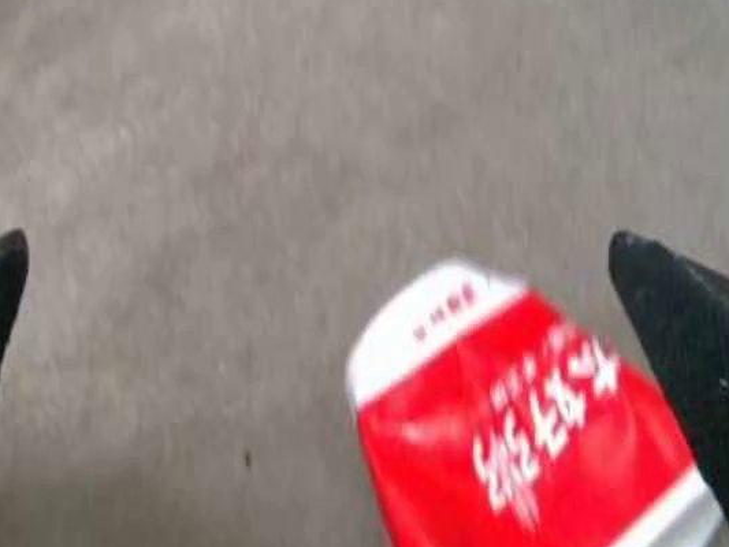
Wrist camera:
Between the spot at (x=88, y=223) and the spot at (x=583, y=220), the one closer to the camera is the spot at (x=583, y=220).
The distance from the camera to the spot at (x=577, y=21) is 457 mm.
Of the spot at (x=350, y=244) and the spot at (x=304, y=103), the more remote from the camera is the spot at (x=304, y=103).
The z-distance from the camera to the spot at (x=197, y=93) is 507 mm.
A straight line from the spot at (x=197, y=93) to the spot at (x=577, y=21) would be 275 mm long.
